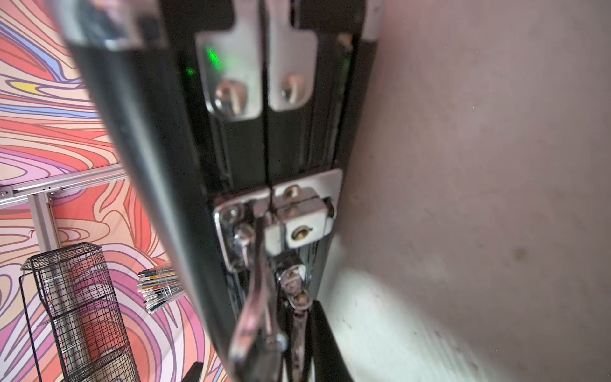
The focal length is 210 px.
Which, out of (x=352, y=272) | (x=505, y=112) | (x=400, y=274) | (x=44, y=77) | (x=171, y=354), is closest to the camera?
(x=505, y=112)

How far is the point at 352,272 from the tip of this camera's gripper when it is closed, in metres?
0.04

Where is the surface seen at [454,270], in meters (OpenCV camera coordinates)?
(0.050, 0.023, 0.067)

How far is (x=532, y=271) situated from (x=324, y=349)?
5.8 cm

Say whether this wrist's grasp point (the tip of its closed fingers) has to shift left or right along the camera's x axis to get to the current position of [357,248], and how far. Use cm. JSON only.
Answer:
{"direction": "right", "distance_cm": 2.9}

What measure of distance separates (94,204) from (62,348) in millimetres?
330

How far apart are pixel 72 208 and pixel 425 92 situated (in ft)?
2.79

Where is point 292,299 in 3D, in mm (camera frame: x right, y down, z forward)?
(-1, 40, 85)

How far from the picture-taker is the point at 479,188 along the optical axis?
56mm

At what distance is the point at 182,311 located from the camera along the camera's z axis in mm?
617

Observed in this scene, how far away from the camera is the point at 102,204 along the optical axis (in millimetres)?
623

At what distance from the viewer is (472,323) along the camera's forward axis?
0.07 meters

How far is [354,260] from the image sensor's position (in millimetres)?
109

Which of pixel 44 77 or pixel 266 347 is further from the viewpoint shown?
pixel 44 77

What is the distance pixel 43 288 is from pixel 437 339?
2.571 feet

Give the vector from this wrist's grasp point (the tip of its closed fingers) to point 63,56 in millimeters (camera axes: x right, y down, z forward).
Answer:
(-374, -252, 247)

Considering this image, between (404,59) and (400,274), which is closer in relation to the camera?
(404,59)

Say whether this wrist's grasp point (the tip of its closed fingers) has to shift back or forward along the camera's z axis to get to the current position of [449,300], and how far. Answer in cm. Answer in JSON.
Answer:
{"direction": "back", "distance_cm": 2.4}

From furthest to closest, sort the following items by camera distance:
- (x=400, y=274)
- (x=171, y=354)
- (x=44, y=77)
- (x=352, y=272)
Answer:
(x=171, y=354) → (x=44, y=77) → (x=352, y=272) → (x=400, y=274)

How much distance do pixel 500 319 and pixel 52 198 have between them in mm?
889

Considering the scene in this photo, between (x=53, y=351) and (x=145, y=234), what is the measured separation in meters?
0.29

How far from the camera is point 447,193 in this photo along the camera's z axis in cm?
6.2

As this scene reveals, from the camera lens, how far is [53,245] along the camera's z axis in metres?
0.54

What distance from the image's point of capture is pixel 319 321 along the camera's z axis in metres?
0.08

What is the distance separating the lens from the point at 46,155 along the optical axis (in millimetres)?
505

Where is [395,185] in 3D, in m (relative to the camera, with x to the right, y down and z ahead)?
(0.036, -0.002, 0.077)
